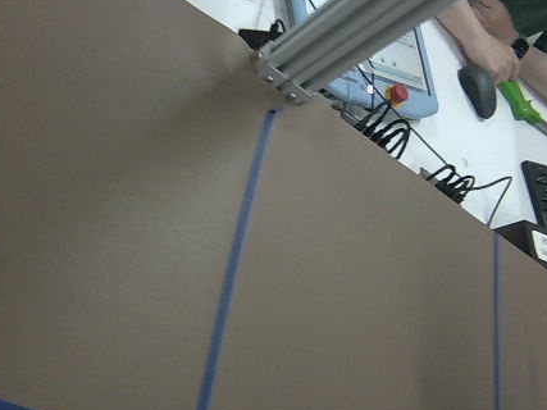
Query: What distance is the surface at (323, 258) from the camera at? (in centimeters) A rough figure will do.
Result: roughly 60 cm
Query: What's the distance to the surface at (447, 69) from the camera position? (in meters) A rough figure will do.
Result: roughly 1.10 m
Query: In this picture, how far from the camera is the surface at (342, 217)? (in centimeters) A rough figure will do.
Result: roughly 64 cm
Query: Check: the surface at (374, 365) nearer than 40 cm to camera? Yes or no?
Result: no
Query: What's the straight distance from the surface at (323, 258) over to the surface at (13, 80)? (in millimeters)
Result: roughly 325 mm
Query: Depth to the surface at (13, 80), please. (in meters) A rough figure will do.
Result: roughly 0.45 m
